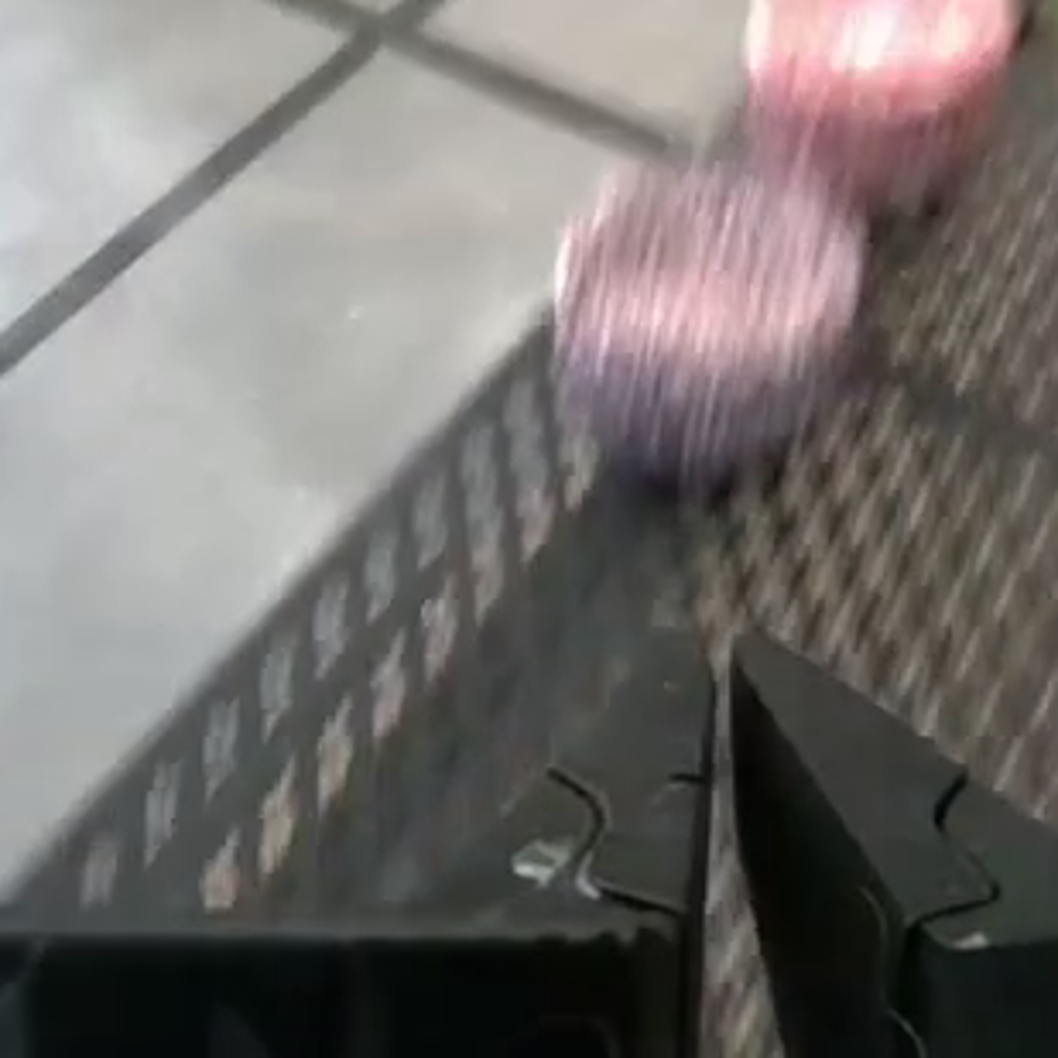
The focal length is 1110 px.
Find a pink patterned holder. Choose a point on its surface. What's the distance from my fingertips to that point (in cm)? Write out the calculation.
Where the fingertips would meet: pixel (720, 709), depth ≈ 11.0 cm
Pink patterned holder: pixel (878, 18), depth ≈ 23.1 cm
Forward = object depth - fingertip depth = 23.1 - 11.0 = 12.1 cm
Right of the fingertips ≈ 4.4 cm
Down from the fingertips ≈ -12.3 cm
Straight-line distance = √(forward² + right² + down²) = √(12.1² + 4.4² + (-12.3)²) = 17.8 cm
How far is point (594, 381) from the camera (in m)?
0.223
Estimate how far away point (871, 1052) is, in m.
0.065
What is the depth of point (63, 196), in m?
1.711
